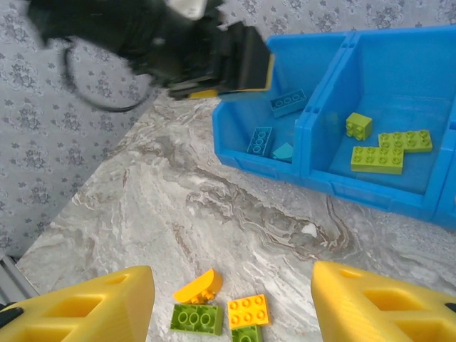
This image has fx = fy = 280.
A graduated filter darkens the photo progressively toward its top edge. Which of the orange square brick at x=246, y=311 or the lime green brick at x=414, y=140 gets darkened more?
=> the lime green brick
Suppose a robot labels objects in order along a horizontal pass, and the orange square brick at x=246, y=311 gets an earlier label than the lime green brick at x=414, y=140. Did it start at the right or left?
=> left
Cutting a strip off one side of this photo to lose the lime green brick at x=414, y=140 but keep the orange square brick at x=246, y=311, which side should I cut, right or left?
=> right
